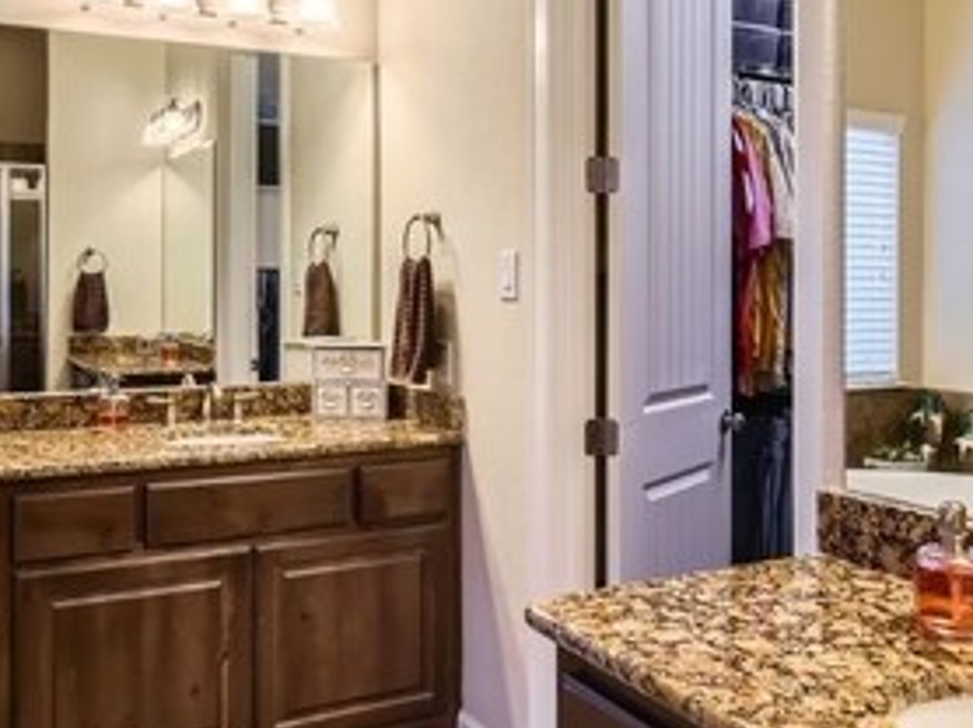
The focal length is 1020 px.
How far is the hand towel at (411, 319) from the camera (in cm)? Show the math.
Endpoints: (423, 255), (412, 383)
Real size ≈ 35.1 cm
Size in pixels = √((423 - 412)² + (383 - 255)²) = 128 px
Distance = focal length · real size / size in pixels = 1020 · 35.1 / 128 = 279.7 cm
